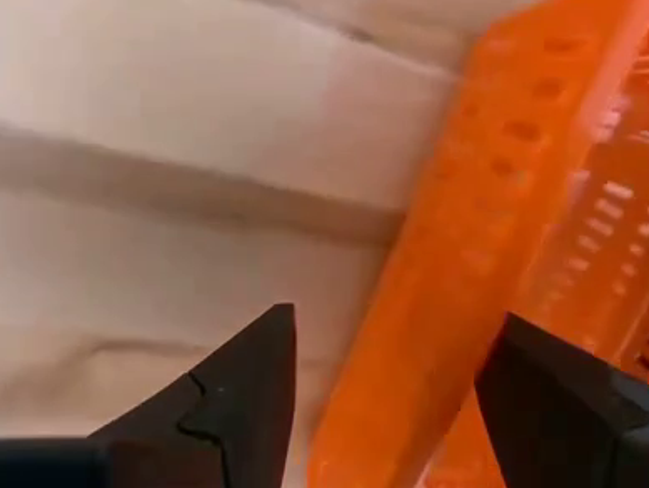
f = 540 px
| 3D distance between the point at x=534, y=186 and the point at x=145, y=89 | 3.2 inches. |
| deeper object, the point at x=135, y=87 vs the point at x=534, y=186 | The point at x=135, y=87. |
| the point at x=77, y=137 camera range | 4.6 inches. |
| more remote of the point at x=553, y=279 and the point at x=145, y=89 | The point at x=553, y=279. |
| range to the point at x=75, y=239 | 5.0 inches. |
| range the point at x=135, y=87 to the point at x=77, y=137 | 0.7 inches. |
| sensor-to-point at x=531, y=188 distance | 3.4 inches. |
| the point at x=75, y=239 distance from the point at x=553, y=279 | 5.1 inches. |
